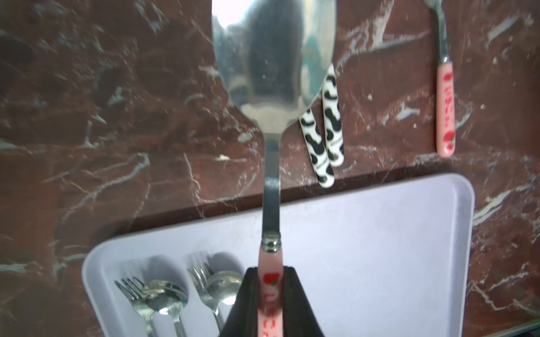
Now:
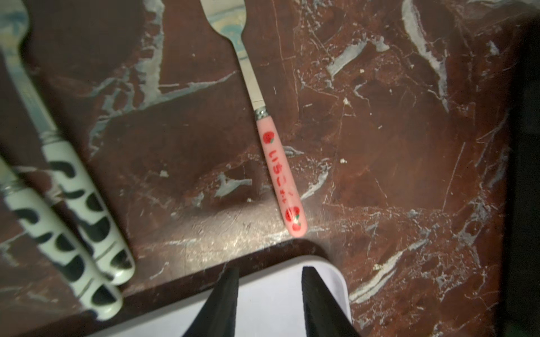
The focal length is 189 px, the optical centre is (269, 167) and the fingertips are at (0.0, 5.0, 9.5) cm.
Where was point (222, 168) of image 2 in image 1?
[404, 99]
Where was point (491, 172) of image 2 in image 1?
out of view
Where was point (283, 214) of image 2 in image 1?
[441, 137]
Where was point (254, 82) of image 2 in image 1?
[445, 37]
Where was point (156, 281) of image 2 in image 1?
[345, 174]
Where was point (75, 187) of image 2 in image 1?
[334, 94]
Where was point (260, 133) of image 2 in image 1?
[440, 74]
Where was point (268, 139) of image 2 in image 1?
[448, 77]
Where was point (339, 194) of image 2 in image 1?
[474, 133]
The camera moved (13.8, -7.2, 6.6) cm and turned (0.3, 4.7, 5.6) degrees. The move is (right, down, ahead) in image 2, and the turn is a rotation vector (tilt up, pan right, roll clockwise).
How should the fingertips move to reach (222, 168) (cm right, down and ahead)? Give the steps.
Same point in image 1: (404, 99)
Lens distortion: small
Corrected for the turn = (404, 99) rotated by (-0.3, -4.7, -5.6) degrees = (375, 92)
Disparity in x = 375 - 222 = 153 px
Pixels from centre = 375 - 269 = 106 px
Depth = (focal length * move right - pixels from centre * move ahead) / disparity = (189 * 13.8 - 106 * 6.6) / 153 = (2608.2 - 699.6) / 153 = 1908.6 / 153 = 12.5 cm
Right of the camera = (x - centre x) * depth / focal length = (222 - 269) * 12.5 / 189 = -3.1 cm
Down from the camera = (y - centre y) * depth / focal length = (168 - 167) * 12.5 / 189 = 0.1 cm
From the fingertips = (right, down, depth) - fingertips = (-3.1, 0.1, 12.5) - (0.0, 5.0, 9.5) = (-3.1, -4.9, 3.0) cm
Between the fingers? no
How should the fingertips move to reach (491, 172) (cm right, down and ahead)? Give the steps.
Same point in image 1: out of view, so can't triangulate
Depth: about 17.9 cm
Right of the camera = (x - centre x) * depth / focal length = (491 - 269) * 17.9 / 189 = 21.0 cm
Down from the camera = (y - centre y) * depth / focal length = (172 - 167) * 17.9 / 189 = 0.5 cm
From the fingertips = (right, down, depth) - fingertips = (21.0, 0.5, 17.9) - (0.0, 5.0, 9.5) = (21.0, -4.5, 8.4) cm
Between the fingers? no
